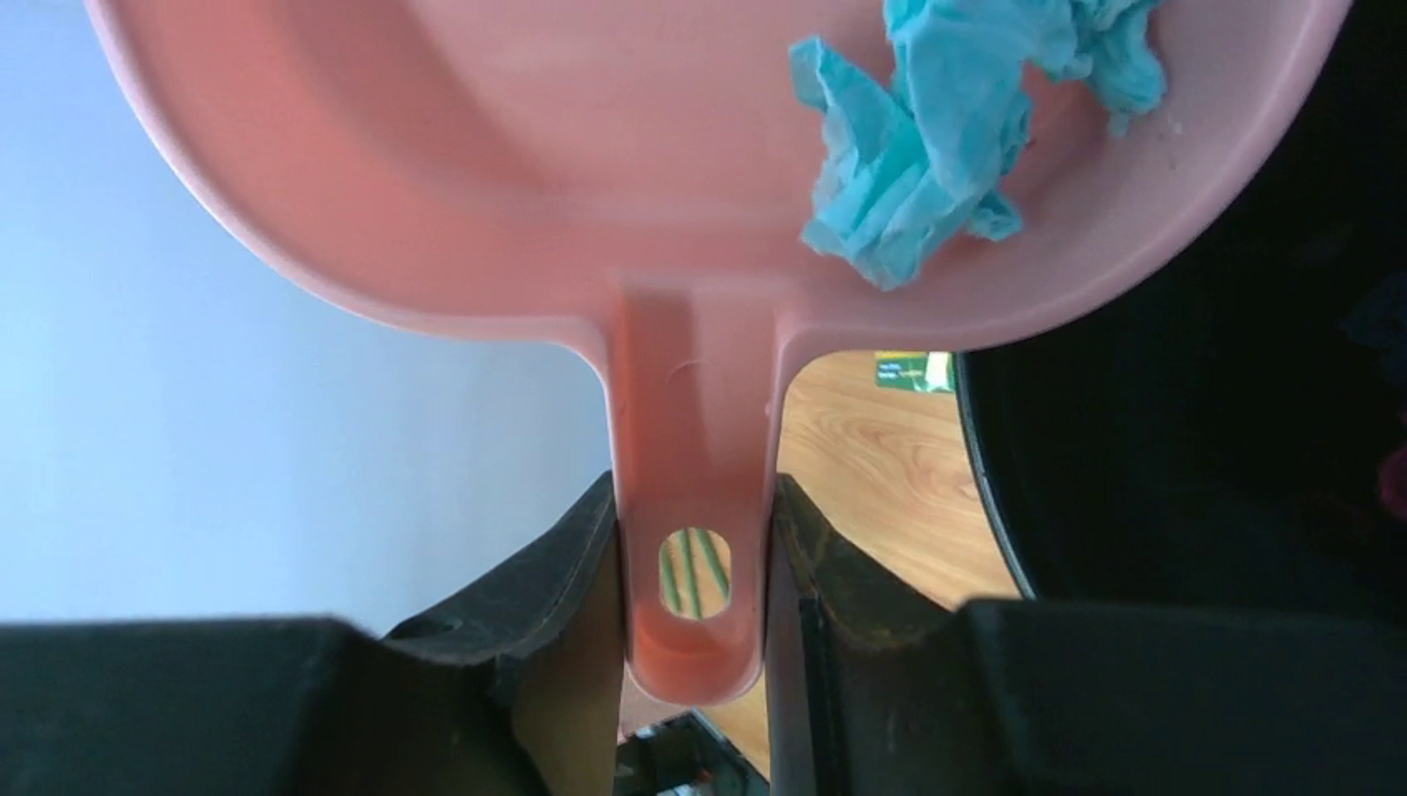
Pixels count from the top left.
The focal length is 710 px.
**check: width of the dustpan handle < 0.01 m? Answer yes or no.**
no

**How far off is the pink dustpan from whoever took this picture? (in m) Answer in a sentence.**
The pink dustpan sits about 0.117 m away.

